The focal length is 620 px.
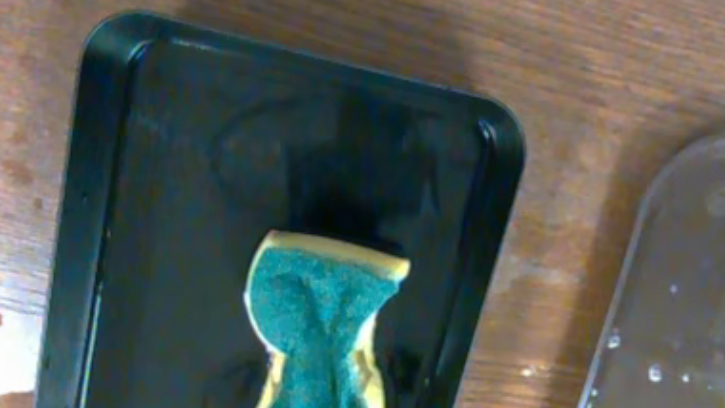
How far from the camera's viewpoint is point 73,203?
279 millimetres

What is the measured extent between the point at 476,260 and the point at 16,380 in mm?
245

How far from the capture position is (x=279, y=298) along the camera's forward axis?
0.925ft

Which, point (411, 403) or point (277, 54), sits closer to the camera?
point (277, 54)

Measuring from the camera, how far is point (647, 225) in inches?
12.19

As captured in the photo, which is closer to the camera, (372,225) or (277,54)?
(277,54)

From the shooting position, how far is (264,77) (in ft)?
0.979

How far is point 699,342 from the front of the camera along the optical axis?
0.318m

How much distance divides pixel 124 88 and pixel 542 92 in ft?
0.647

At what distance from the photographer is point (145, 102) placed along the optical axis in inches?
11.91

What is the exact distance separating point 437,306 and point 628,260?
0.102 m

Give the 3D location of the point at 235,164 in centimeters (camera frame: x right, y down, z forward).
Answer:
(-6.1, -1.9, 30.7)

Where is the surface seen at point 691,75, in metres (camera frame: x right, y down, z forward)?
(0.164, -0.064, 0.300)

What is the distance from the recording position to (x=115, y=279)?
31.6cm

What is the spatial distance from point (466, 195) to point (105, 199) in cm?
17.4

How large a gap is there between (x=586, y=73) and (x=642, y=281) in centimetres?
11.1

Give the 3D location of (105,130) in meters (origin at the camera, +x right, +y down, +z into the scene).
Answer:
(-0.115, -0.033, 0.288)

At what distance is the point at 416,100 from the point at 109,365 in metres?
0.206

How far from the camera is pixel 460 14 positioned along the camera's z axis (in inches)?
11.75

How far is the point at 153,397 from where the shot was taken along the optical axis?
32.6 cm
